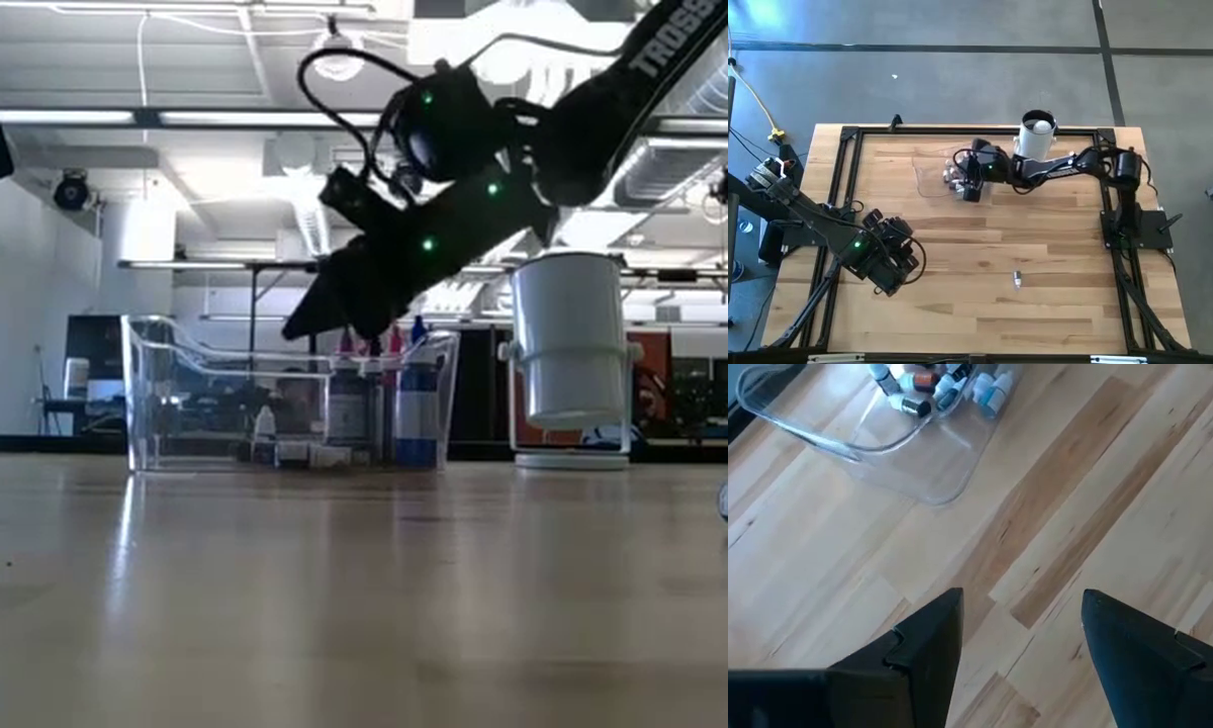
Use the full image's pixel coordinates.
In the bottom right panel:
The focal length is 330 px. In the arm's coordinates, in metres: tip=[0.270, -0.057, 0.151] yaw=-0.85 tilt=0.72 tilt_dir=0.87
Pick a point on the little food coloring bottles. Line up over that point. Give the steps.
Little food coloring bottles: pixel (937, 380)
Going straight down, the gripper lands at: (1037, 642)
Gap right in the image ≈ -0.091 m
Gap up in the image ≈ 0.258 m
Image right, in the arm's axes = (cos(yaw), sin(yaw)) = (cos(-0.85), sin(-0.85)) = (0.660, -0.751)
Image up, in the arm's axes = (-sin(yaw), cos(yaw)) = (0.751, 0.660)
Move = gap right × image right + gap up × image up = -0.091 × (0.660, -0.751) + 0.258 × (0.751, 0.660) = (0.134, 0.239) m
New position = tip + move = (0.270, -0.057) + (0.134, 0.239) = (0.404, 0.182) m
Length of the move = √(0.134² + 0.239²) = 0.274 m
Lined up already (within 0.02 m)? 0.274 ≥ 0.02, so no
